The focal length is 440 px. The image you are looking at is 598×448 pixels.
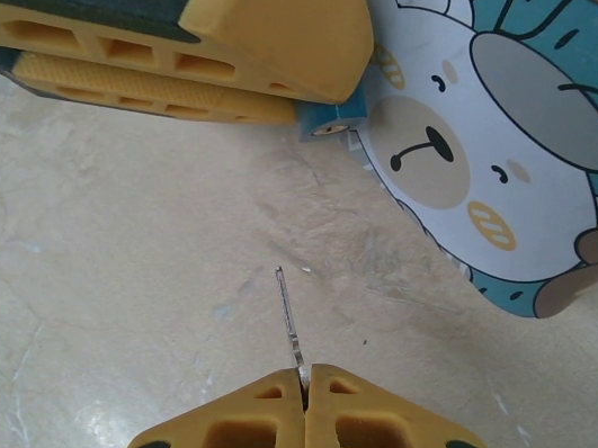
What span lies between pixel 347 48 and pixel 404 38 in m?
0.014

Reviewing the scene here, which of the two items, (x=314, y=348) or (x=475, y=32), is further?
(x=314, y=348)

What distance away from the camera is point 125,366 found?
16.3 cm

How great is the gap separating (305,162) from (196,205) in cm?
4.9

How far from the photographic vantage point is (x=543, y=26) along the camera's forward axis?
0.215 feet

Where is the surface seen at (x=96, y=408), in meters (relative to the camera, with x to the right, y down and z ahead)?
(-0.073, 0.066, 0.158)

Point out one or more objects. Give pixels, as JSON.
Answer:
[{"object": "padlock", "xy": [336, 123]}, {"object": "key", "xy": [289, 321]}, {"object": "box", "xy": [510, 154]}]

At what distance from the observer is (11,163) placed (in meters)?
0.220

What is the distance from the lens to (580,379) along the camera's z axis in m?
0.130

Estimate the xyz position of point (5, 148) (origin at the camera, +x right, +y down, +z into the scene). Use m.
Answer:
(-0.149, -0.038, 0.225)

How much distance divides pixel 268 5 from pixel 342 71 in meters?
0.021

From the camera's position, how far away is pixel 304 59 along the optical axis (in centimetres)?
7.4

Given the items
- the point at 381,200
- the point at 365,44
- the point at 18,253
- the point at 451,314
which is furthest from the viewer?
the point at 18,253

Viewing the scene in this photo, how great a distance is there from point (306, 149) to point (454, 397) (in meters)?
0.109

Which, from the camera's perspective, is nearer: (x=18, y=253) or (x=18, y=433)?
(x=18, y=433)

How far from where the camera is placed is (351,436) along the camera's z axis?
0.240ft

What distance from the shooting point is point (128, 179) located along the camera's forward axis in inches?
7.84

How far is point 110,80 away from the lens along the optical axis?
0.089 metres
